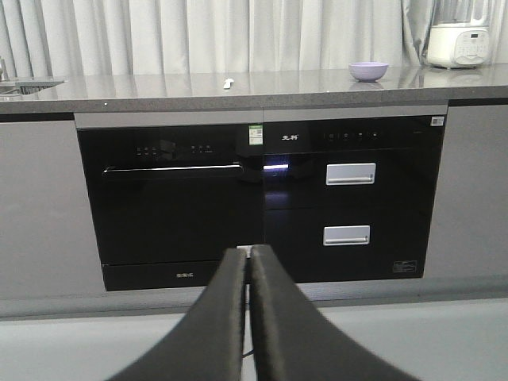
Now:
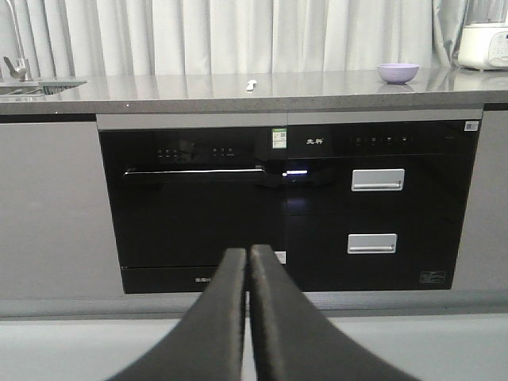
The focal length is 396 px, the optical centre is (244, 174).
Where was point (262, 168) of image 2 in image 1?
[239, 164]
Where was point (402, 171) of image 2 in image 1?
[374, 165]
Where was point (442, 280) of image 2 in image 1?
[413, 269]
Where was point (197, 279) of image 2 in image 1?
[178, 275]
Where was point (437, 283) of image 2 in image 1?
[409, 272]
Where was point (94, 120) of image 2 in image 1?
[72, 119]
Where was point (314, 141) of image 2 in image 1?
[289, 137]
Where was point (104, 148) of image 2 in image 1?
[83, 147]
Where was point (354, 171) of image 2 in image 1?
[328, 166]
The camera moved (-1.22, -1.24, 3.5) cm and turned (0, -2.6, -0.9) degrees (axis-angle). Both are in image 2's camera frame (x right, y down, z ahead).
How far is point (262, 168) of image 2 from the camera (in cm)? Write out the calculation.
Match in image 1: (239, 164)
Lens distortion: small
Without the rotation = (239, 164) rotated by (0, 2.6, 0.9) degrees = (257, 164)
Disparity in x = 257 - 262 = -5 px, too small to triangulate
Depth by eye ≈ 126.3 cm
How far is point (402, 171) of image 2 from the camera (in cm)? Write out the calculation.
Match in image 1: (374, 165)
Lens distortion: small
Without the rotation = (374, 165) rotated by (0, 2.6, 0.9) degrees = (394, 167)
Disparity in x = 394 - 402 = -8 px, too small to triangulate
Depth by eye ≈ 127.0 cm
